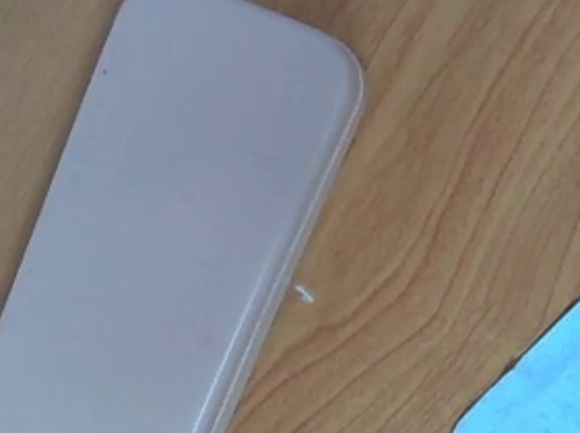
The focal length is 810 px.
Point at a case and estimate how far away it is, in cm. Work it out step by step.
Location: (166, 262)
Endpoints: (34, 229), (268, 325)
Size in pixels = √((268 − 34)² + (325 − 229)²) = 253 px
Physical size ≈ 7.1 cm
Distance = focal length × physical size / size in pixels = 810 × 7.1 / 253 = 22.7 cm
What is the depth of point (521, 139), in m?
0.218
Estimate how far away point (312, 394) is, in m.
0.238
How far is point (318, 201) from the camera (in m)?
0.218
